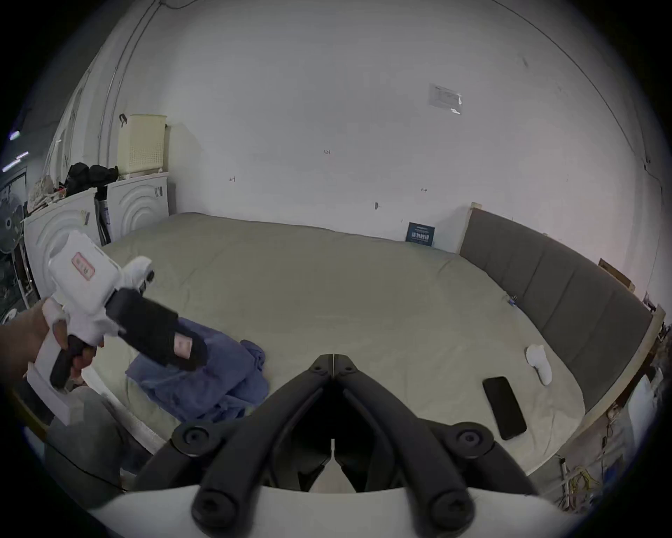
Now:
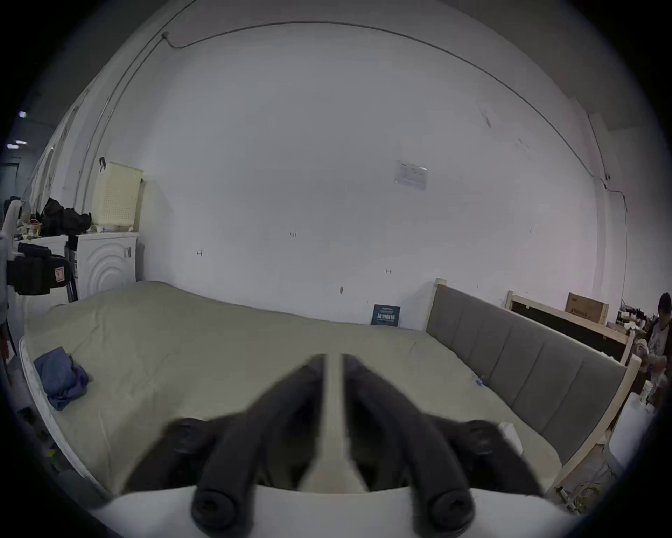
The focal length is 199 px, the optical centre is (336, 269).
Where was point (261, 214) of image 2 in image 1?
[293, 135]
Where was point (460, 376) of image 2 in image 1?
[492, 294]
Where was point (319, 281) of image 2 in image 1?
[353, 198]
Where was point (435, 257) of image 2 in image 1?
[471, 182]
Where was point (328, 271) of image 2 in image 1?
[363, 188]
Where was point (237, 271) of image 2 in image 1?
[271, 192]
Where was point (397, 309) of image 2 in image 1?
[431, 229]
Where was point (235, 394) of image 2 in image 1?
[269, 288]
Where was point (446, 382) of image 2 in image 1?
[479, 296]
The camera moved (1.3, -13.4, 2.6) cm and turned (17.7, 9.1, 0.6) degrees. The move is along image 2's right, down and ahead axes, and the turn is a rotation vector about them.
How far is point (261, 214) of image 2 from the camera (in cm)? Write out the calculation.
In image 1: (293, 135)
Lens distortion: too large to triangulate
Estimated depth ≈ 114.4 cm
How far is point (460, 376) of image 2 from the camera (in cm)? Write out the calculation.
In image 1: (492, 294)
Lens distortion: too large to triangulate
Estimated depth ≈ 60.7 cm
